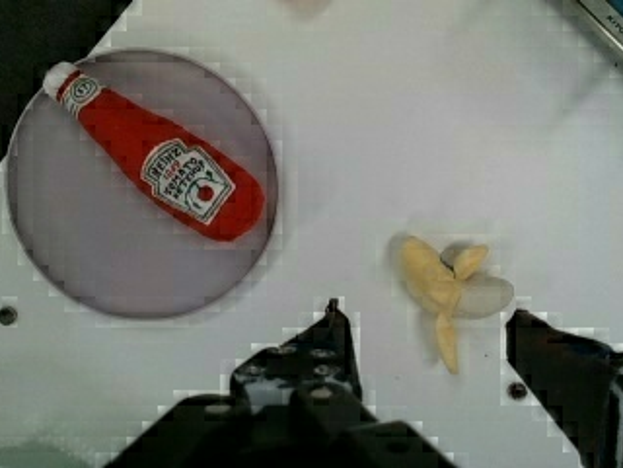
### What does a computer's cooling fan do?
It moves air through the computer to carry heat away from its parts.

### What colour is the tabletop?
White or very light grey.

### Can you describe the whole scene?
A red Heinz tomato ketchup bottle, which looks like a soft toy, lies on a round greyish plate on a pale table. To the right is a partly peeled banana that also looks like a toy, and black gripper fingers reach in from the bottom and right edges. Part of another object shows in the top right corner, and there is a dark area in the top left.

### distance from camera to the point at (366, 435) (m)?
0.09 m

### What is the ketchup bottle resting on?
A round, greyish plate.

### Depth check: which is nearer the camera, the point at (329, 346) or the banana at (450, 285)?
the point at (329, 346)

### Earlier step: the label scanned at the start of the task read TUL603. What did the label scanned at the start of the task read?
The label read TUL603.

